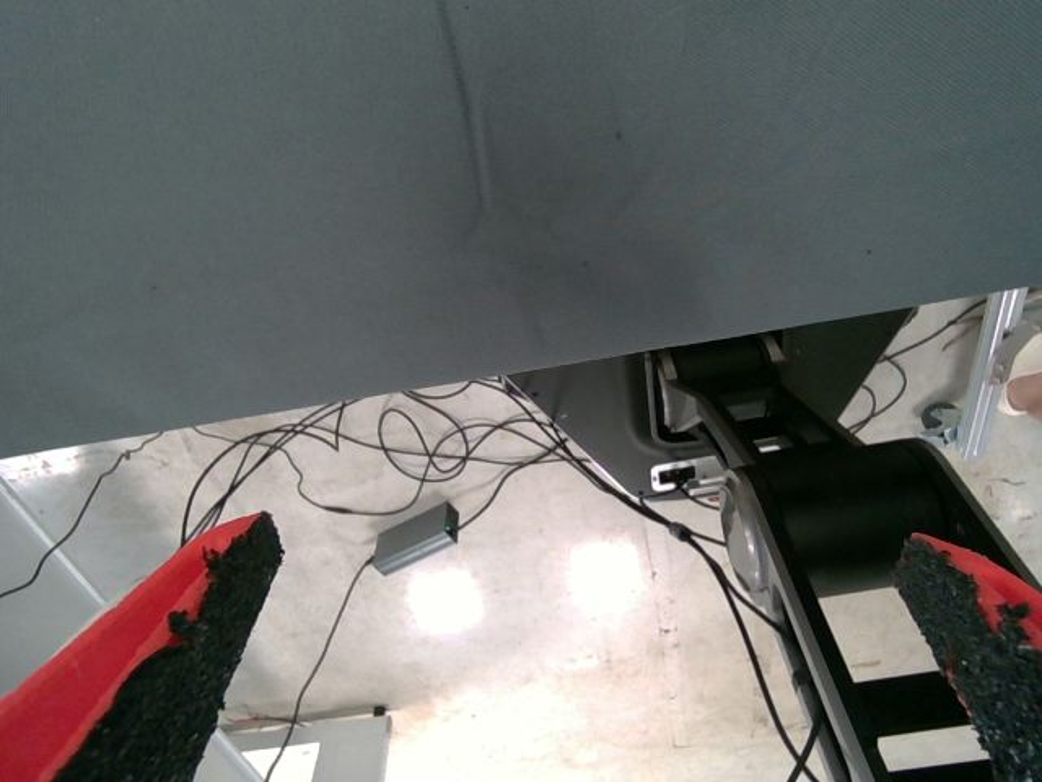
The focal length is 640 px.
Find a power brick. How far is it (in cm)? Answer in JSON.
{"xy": [414, 538], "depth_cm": 153.5}
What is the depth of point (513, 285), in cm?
23.6
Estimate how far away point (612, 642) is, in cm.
191.2
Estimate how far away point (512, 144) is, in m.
0.21
